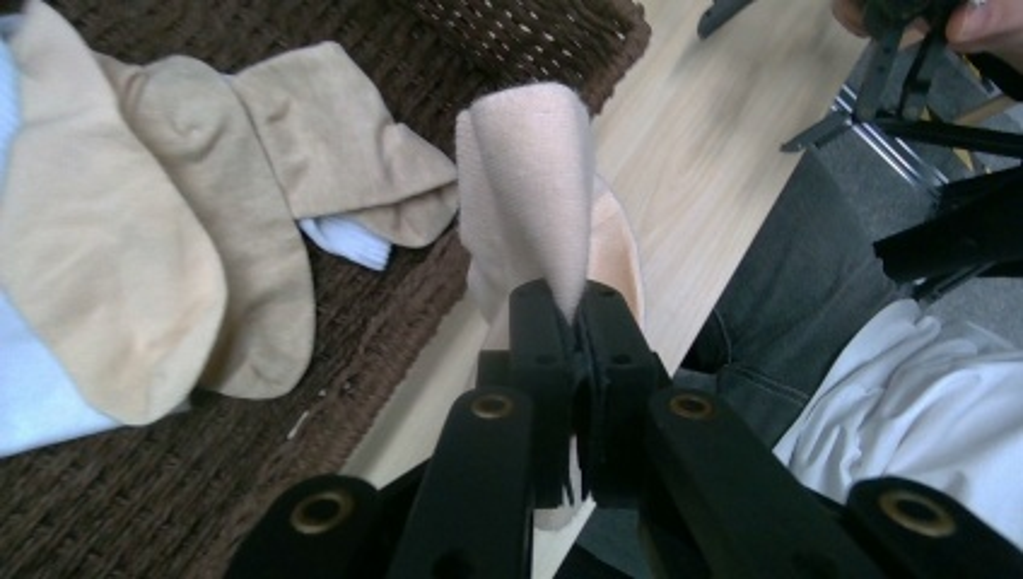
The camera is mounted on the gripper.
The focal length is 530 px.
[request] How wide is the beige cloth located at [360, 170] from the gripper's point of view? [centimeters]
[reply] 6.5 centimeters wide.
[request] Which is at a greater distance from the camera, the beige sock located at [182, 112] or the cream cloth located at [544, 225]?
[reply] The beige sock is further away.
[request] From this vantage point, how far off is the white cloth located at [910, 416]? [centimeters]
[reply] Estimated at 37.7 centimeters.
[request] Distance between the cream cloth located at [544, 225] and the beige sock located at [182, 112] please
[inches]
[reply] Just about 8.3 inches.
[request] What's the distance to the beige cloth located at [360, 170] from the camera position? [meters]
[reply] It's roughly 0.258 meters from the lens.
